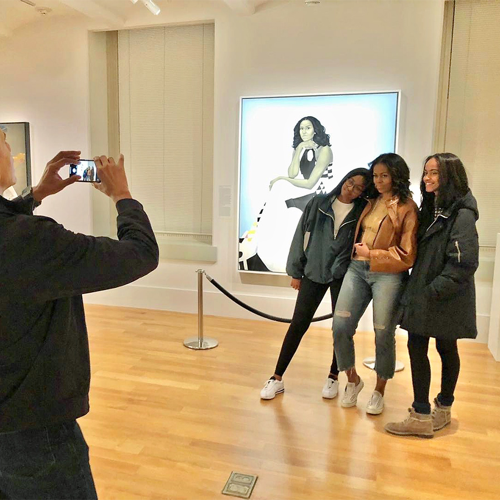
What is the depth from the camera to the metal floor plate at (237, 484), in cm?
272.9
